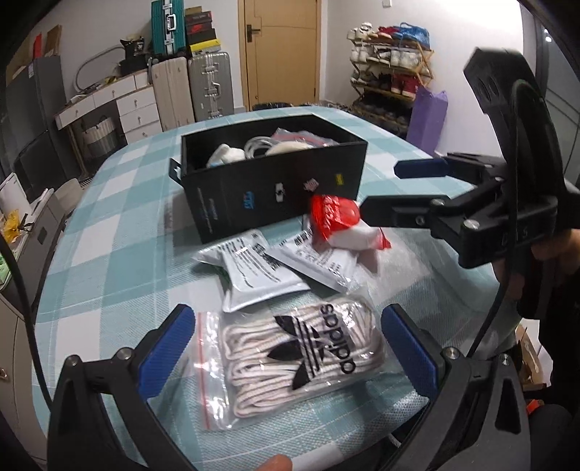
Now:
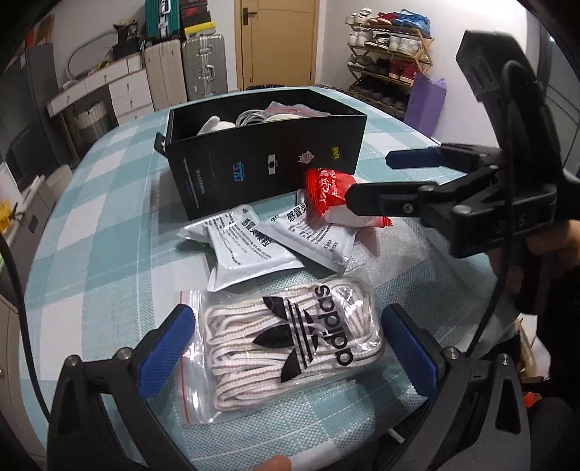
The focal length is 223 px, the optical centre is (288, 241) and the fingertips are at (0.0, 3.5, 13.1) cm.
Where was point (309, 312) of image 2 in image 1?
[316, 328]
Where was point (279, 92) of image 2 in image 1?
[285, 119]
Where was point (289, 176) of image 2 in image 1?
[296, 202]
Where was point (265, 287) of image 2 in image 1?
[276, 307]
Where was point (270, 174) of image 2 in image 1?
[278, 202]
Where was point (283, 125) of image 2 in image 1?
[290, 156]
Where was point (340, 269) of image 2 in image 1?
[343, 289]
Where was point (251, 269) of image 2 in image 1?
[263, 291]
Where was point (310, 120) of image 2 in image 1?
[314, 150]
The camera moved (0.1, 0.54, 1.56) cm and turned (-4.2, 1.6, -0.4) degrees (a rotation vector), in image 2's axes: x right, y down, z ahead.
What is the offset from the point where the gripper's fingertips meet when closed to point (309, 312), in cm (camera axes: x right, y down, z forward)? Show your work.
Match in image 1: (316, 328)
Lens distortion: small
With the camera's turn undone = (316, 328) rotated by (4.2, -1.6, 0.4) degrees = (309, 310)
Parallax in y = 310 − 312 = -2 px, too small to triangulate
Depth ≈ 10.9 cm
Right of the camera = (x − centre x) × depth / focal length = (309 − 288) × 10.9 / 223 = 1.0 cm
Down from the camera = (y − centre y) × depth / focal length = (312 − 241) × 10.9 / 223 = 3.5 cm
Offset = (right, down, depth) − fingertips = (1.0, 3.5, 10.9) − (0.0, 3.5, 13.1) = (1.0, 0.0, -2.2) cm
Between the fingers? yes
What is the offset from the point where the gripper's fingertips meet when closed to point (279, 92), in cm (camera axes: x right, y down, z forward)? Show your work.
Match in image 1: (285, 119)
Lens distortion: too large to triangulate
Depth ≈ 23.1 cm
Right of the camera ≈ -1.2 cm
Down from the camera ≈ -18.3 cm
Offset = (right, down, depth) − fingertips = (-1.2, -18.3, 23.1) − (0.0, 3.5, 13.1) = (-1.2, -21.8, 10.0) cm
Between the fingers? no
